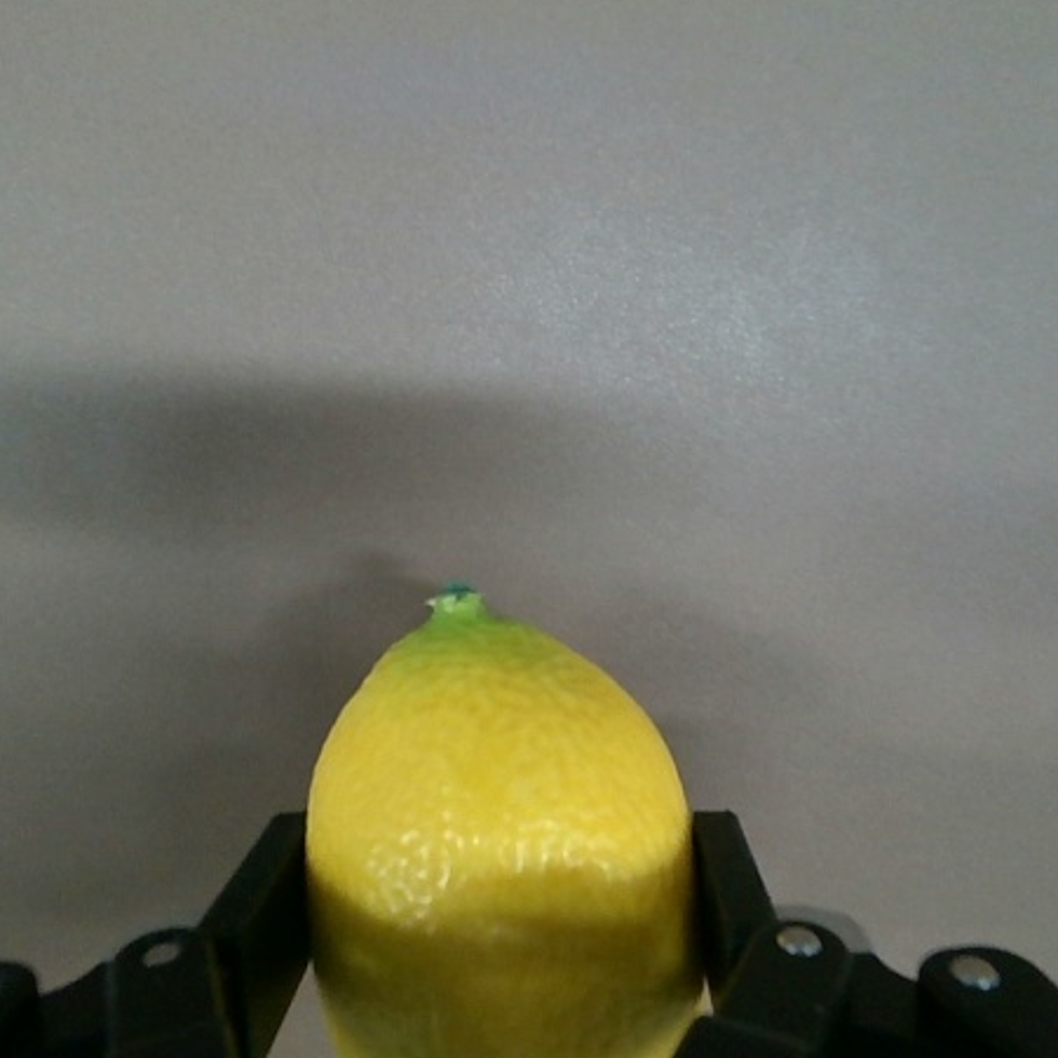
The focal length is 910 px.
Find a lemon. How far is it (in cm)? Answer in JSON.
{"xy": [500, 826], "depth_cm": 12.1}
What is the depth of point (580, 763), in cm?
12.9
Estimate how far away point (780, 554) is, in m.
0.193
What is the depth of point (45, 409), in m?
0.179
